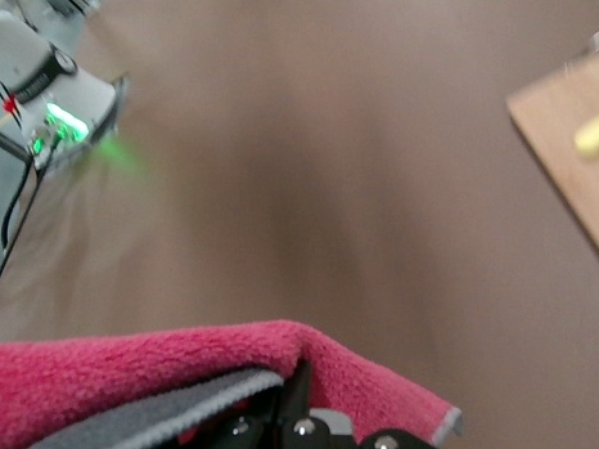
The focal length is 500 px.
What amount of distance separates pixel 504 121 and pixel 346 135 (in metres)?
0.184

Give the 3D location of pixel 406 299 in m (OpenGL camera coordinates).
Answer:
(0.094, -0.065, -0.433)

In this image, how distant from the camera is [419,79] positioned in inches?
22.35

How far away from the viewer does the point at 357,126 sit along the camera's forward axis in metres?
0.584

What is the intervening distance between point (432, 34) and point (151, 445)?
59.6cm

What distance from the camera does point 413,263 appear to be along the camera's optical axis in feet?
1.470

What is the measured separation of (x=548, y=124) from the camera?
436 mm

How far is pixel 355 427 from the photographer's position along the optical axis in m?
0.159

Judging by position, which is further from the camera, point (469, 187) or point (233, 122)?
point (233, 122)

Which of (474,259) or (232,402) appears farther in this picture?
(474,259)

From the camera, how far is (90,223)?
813 millimetres

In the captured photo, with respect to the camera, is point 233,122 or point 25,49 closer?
point 233,122

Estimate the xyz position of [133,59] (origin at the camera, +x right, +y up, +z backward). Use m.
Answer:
(-0.368, 0.365, -1.103)

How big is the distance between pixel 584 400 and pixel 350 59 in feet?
1.621

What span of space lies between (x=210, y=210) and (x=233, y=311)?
0.555ft

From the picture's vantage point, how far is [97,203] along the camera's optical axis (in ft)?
2.744

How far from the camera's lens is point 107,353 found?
13.2 cm
